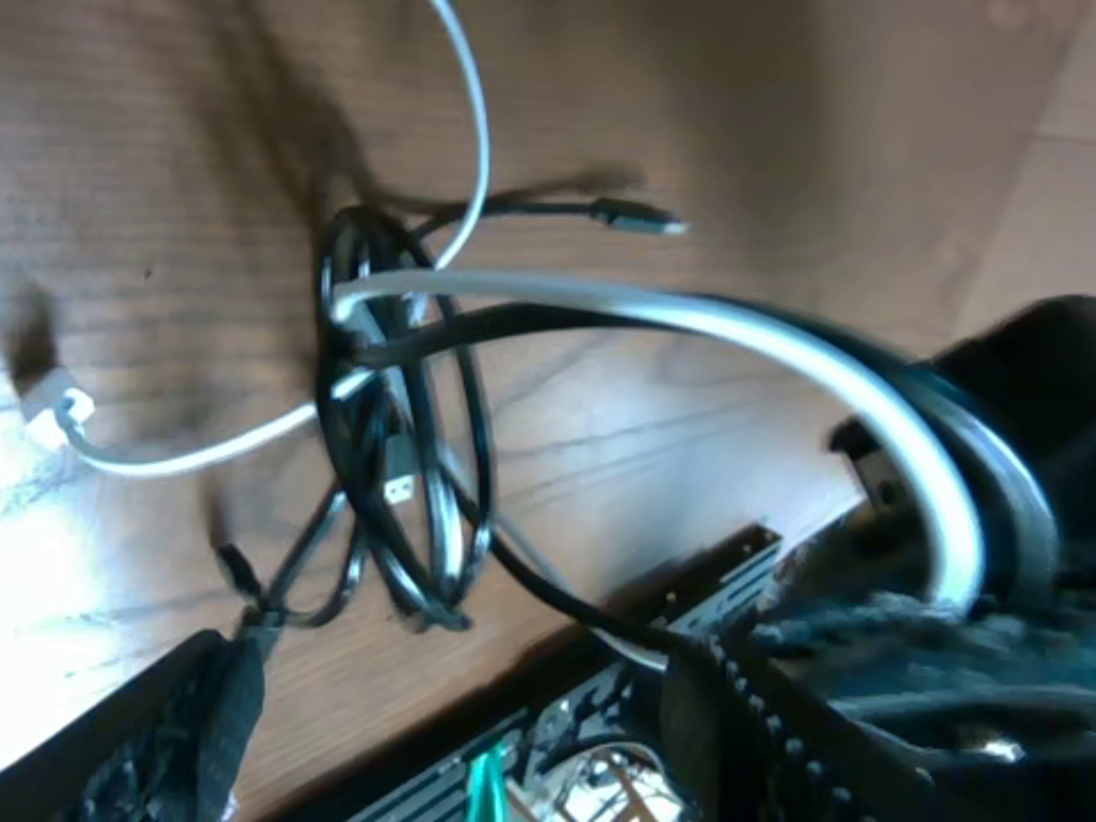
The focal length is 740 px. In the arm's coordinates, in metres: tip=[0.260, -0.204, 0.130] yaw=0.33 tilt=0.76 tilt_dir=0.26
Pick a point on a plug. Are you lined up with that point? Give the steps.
Plug: pixel (53, 391)
Where the gripper would land if it went straight down: (71, 341)
Error right in the picture ~ -0.006 m
Error up in the picture ~ -0.013 m
Picture right, in the arm's axes = (cos(yaw), sin(yaw)) = (cos(0.33), sin(0.33)) = (0.946, 0.324)
Picture up, in the arm's axes = (-sin(yaw), cos(yaw)) = (-0.324, 0.946)
Move = error right * picture right + error up * picture up = -0.006 * (0.946, 0.324) + (-0.013) * (-0.324, 0.946) = (-0.001, -0.014) m
New position = tip + move = (0.260, -0.204) + (-0.001, -0.014) = (0.259, -0.218) m
Length of the move = sqrt((-0.001)**2 + (-0.014)**2) = 0.014 m
Lined up (within 0.02 m)? 0.014 < 0.02, so yes
